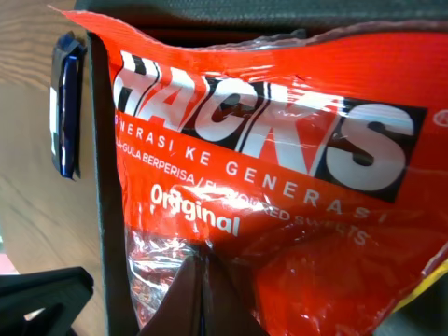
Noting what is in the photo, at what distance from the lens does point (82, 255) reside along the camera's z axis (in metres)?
0.365

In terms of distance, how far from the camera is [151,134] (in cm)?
11.4

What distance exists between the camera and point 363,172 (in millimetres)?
88

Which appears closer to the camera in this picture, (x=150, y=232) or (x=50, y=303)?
(x=150, y=232)

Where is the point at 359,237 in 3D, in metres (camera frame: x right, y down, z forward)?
(0.039, 0.020, 0.090)

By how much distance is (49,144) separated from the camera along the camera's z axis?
35.4cm

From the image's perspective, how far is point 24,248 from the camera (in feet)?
1.878

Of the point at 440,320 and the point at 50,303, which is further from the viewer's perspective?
the point at 50,303

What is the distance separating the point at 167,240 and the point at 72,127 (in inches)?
8.60

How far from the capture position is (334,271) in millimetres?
91

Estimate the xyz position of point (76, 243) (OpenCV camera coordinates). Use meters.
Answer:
(-0.187, 0.095, 0.368)

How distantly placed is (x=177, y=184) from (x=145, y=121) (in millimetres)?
29

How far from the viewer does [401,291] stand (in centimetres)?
8.8

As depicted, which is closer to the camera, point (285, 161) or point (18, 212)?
point (285, 161)

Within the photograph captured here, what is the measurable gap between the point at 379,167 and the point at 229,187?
4.4 cm

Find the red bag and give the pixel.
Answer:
(294, 140)

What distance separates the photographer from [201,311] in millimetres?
65

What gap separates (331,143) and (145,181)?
0.223 ft
